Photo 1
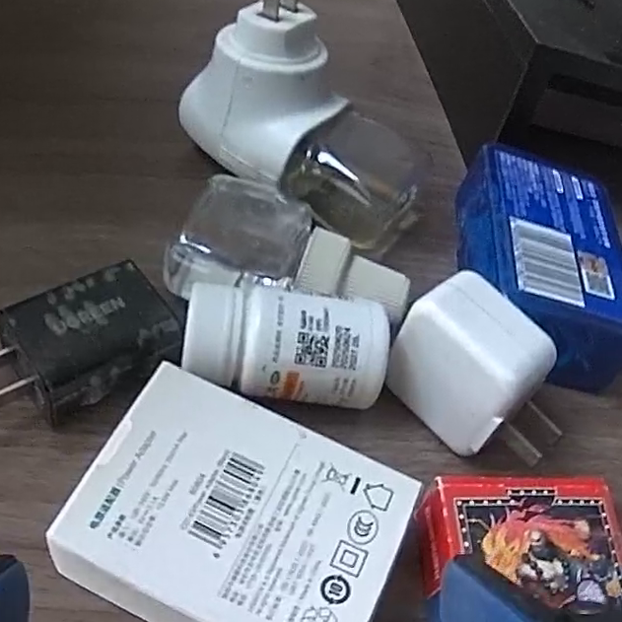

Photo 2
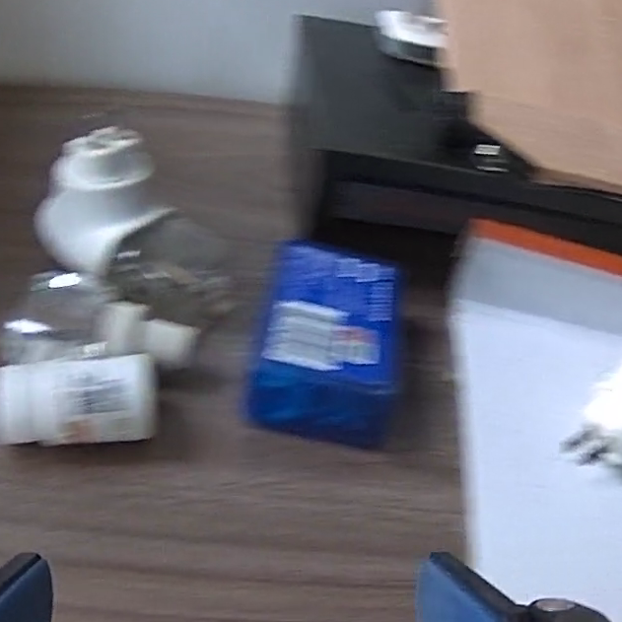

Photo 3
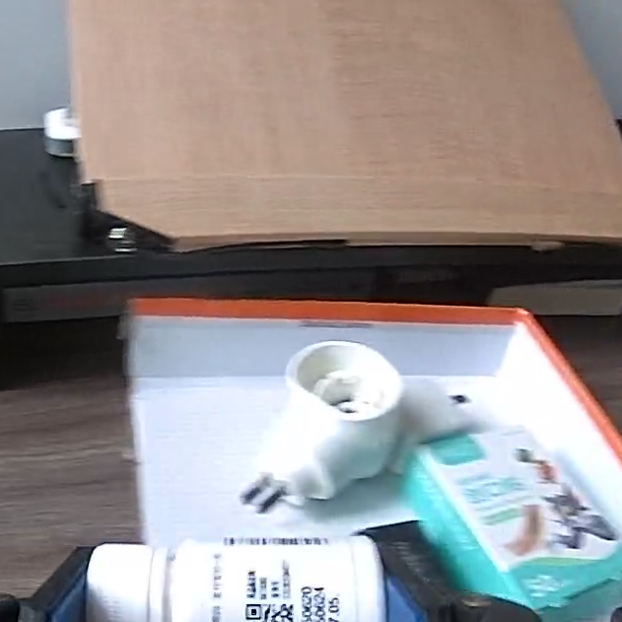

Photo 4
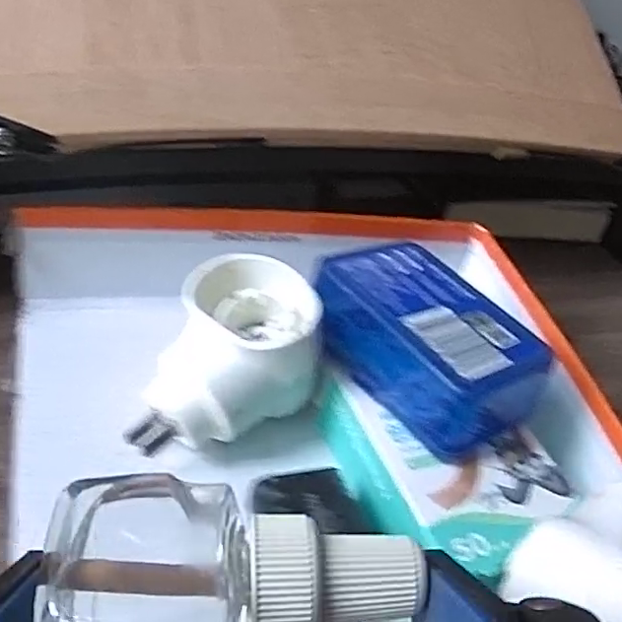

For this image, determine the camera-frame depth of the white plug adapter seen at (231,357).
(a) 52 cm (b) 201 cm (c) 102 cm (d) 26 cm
(d)
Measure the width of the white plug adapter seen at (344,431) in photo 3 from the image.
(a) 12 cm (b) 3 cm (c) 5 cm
(c)
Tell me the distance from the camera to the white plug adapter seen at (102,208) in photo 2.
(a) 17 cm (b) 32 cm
(b)
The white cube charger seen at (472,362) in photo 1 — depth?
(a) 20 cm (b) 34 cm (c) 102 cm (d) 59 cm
(a)
